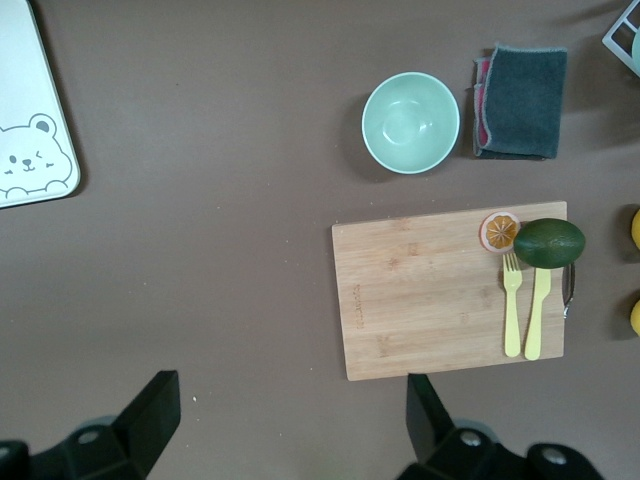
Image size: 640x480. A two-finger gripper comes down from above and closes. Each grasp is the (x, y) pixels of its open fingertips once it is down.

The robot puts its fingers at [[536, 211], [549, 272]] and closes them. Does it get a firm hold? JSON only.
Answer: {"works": true}

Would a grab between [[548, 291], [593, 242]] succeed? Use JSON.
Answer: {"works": false, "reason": "misses"}

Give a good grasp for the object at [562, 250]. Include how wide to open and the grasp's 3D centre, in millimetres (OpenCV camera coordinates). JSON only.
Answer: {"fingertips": [[538, 211], [550, 271]], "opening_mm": 85, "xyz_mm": [297, 0, 513]}

